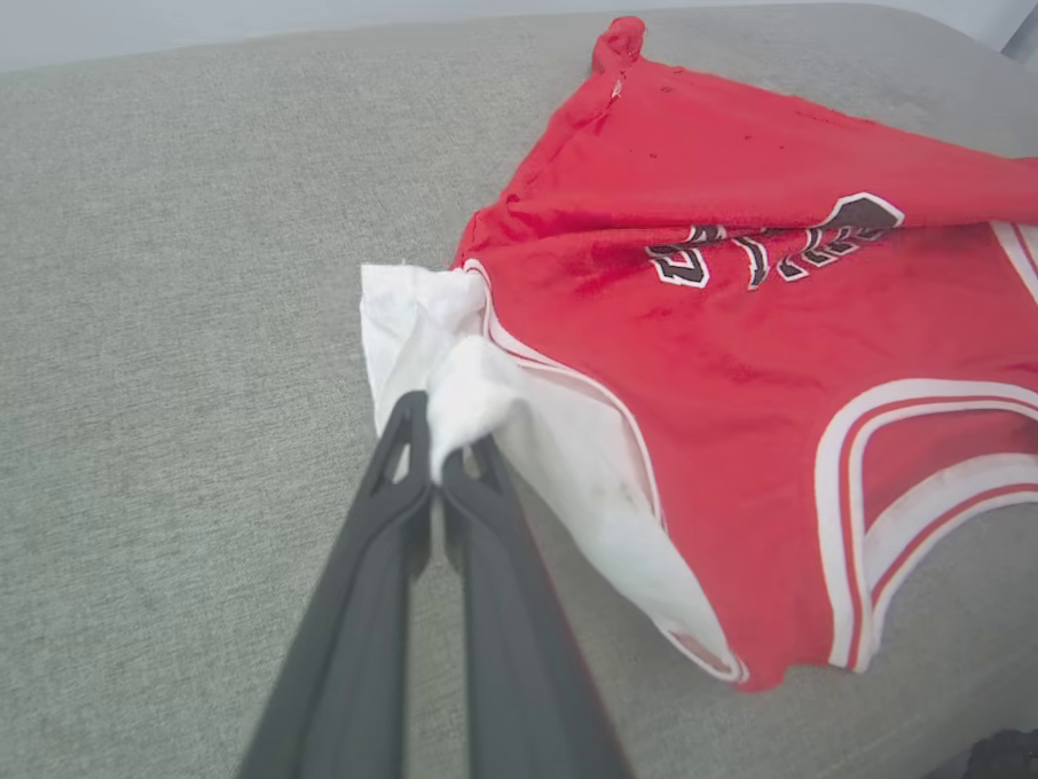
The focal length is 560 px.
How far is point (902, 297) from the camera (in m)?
0.264
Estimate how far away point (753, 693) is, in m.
0.176
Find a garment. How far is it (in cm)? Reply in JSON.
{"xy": [839, 359], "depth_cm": 24.0}
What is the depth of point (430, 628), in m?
0.177
